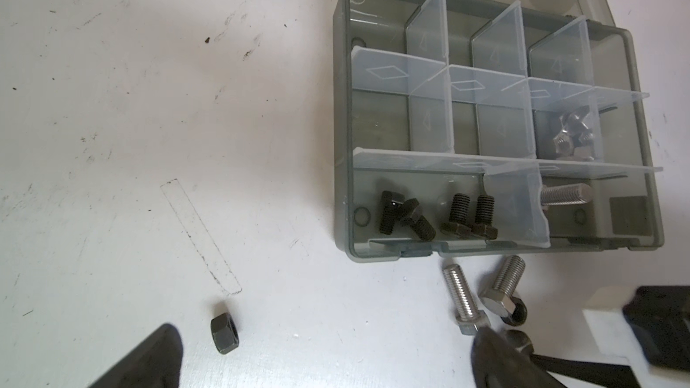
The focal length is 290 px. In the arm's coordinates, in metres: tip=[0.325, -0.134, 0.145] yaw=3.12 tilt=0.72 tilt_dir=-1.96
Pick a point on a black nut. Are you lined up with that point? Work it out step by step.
Black nut: pixel (224, 332)
Going straight down, the gripper lands at: (273, 284)
Gap right in the image ≈ -0.033 m
Gap up in the image ≈ -0.025 m
Image right, in the arm's axes = (cos(yaw), sin(yaw)) = (cos(3.12), sin(3.12)) = (-1.000, 0.022)
Image up, in the arm's axes = (-sin(yaw), cos(yaw)) = (-0.022, -1.000)
Move = gap right × image right + gap up × image up = -0.033 × (-1.000, 0.022) + (-0.025) × (-0.022, -1.000) = (0.034, 0.024) m
New position = tip + move = (0.325, -0.134) + (0.034, 0.024) = (0.359, -0.110) m
Length of the move = √(0.034² + 0.024²) = 0.042 m
Lined up (within 0.02 m)? 0.042 ≥ 0.02, so no
